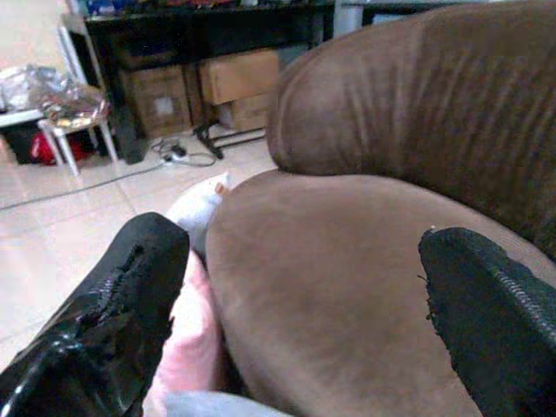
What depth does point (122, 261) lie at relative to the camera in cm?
7.1

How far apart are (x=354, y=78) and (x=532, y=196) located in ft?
1.359

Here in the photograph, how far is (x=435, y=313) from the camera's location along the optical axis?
0.314ft

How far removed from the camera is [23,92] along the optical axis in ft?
6.018

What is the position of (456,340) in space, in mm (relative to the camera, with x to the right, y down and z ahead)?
(43, 33, 85)

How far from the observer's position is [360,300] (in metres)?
0.471

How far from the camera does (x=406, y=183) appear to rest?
798 mm

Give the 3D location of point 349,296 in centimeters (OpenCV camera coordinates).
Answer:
(9.5, 12.3, 47.6)

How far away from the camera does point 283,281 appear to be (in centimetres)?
51.6

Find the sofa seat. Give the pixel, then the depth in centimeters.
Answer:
(347,278), 50.2 centimeters

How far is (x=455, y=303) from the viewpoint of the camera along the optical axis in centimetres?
8.5

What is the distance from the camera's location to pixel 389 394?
37.9 cm

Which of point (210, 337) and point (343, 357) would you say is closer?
point (343, 357)

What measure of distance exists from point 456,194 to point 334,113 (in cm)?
30.7

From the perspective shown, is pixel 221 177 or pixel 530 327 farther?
pixel 221 177

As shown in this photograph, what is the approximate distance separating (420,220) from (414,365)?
0.302 metres

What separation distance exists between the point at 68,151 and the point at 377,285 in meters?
1.713

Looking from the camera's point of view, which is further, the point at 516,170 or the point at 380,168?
the point at 380,168
